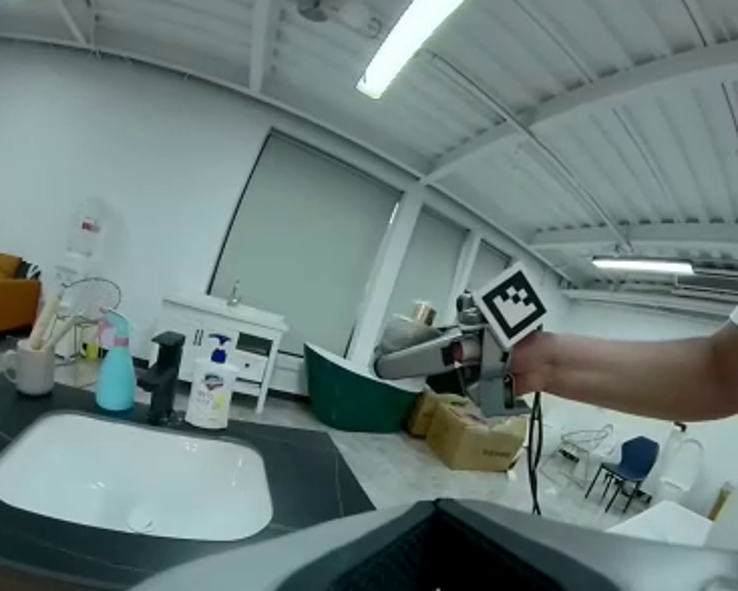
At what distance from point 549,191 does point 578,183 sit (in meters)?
0.695

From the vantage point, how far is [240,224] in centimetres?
307.1

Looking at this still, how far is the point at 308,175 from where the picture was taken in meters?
3.280

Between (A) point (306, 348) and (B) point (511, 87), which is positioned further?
(A) point (306, 348)

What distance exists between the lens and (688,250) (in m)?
2.247

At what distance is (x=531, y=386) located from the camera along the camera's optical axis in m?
0.295

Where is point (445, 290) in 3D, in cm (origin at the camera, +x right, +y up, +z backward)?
(98.7, 8.3, -389.1)

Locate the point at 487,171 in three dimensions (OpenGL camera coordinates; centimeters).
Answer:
(121.3, 136.2, -306.1)

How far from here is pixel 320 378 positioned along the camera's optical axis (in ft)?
8.606

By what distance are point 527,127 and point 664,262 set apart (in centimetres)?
202.6

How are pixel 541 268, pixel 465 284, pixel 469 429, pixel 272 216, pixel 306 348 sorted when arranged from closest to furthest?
pixel 469 429 < pixel 306 348 < pixel 272 216 < pixel 465 284 < pixel 541 268

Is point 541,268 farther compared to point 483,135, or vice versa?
point 541,268

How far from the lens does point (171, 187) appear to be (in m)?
2.706

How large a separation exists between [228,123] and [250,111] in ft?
0.816

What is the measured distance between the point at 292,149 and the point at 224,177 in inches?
30.45

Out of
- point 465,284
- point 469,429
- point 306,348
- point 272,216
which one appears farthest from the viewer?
point 465,284

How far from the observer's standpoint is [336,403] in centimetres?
260.8

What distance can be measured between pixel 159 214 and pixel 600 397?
3.393 m

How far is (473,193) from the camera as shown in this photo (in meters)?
3.552

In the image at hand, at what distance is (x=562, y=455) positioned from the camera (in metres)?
3.431

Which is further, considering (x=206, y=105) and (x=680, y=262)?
(x=206, y=105)

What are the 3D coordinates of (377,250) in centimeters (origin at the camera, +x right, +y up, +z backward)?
(8.8, 52.5, -356.0)

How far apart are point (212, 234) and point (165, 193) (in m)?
0.588
